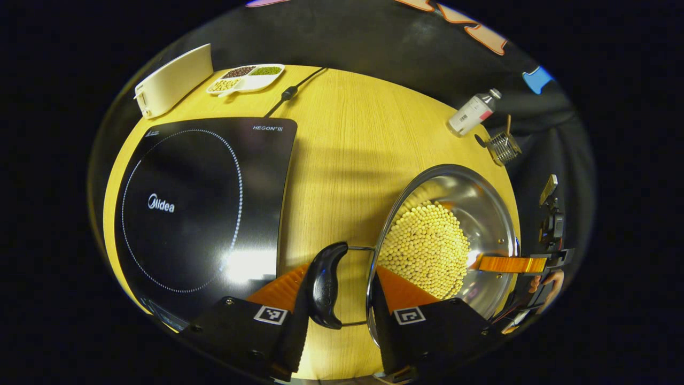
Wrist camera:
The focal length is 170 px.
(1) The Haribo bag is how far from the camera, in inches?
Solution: I'd need a view that shows the Haribo bag, and this one doesn't.
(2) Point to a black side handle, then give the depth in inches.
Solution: (325, 283), 3.8 inches
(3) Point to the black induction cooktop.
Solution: (203, 208)
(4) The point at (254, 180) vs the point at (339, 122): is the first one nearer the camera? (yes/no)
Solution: yes
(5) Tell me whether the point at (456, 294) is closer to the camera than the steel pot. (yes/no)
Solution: yes
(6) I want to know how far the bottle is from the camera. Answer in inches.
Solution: 10.1 inches
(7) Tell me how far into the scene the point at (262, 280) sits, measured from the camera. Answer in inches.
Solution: 4.4 inches
